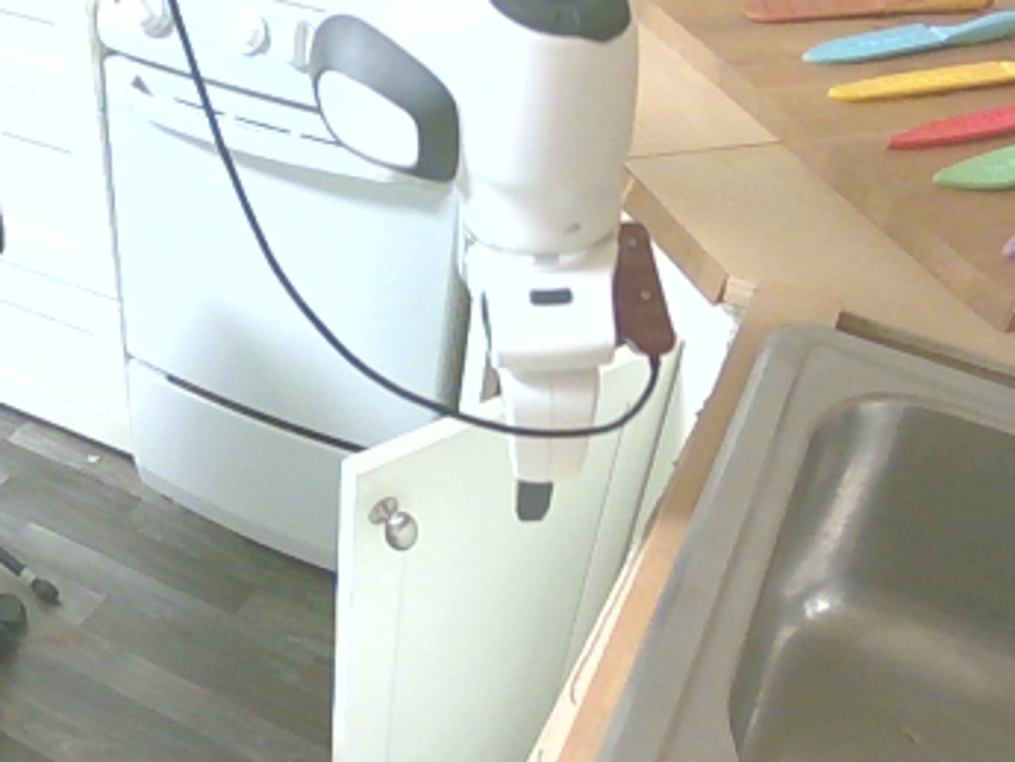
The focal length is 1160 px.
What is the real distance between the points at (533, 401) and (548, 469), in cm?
4.9
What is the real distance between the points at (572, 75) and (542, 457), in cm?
20.8
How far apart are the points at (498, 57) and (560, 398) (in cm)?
17.9
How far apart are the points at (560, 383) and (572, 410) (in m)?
0.016
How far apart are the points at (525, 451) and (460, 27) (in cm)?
22.4
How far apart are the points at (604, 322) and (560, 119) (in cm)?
11.2
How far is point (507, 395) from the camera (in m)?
0.604
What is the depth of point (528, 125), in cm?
54.2
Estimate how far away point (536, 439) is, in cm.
61.6
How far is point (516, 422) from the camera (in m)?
0.610
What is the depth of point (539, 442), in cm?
61.7
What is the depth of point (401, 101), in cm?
56.9
